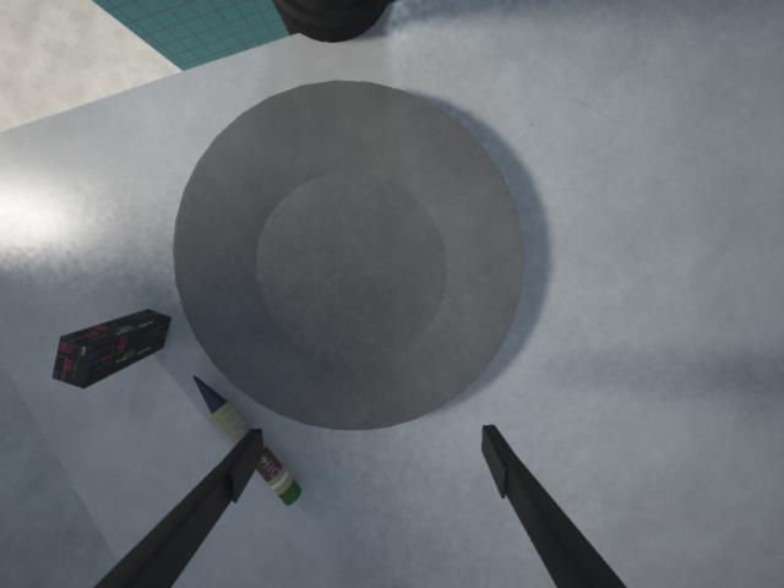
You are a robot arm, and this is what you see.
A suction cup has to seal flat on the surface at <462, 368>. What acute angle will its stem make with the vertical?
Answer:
12°
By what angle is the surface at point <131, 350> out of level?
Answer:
90°
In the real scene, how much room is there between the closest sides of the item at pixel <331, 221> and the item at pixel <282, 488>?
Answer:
2.4cm
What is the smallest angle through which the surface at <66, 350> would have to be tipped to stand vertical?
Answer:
90°
